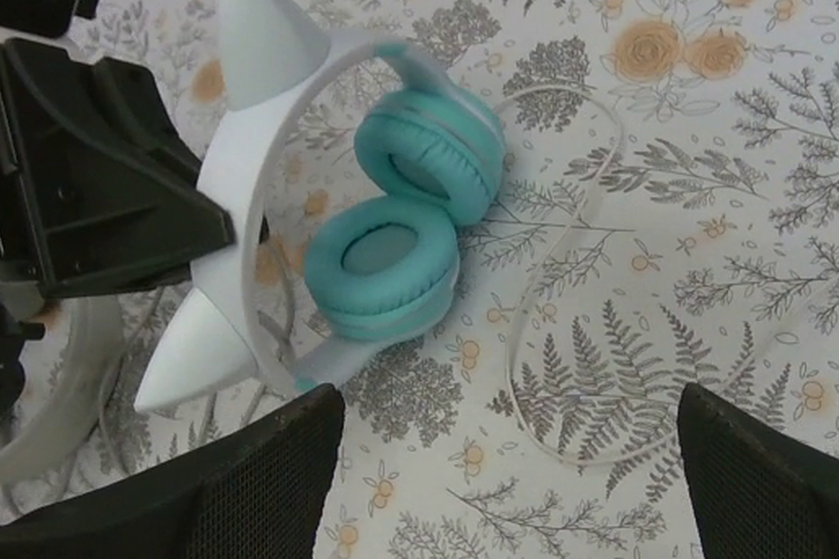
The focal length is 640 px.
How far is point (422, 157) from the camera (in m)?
0.321
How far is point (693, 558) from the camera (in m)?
0.303
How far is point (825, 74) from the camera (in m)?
0.326
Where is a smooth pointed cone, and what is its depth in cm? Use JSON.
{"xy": [272, 48], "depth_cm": 22.9}
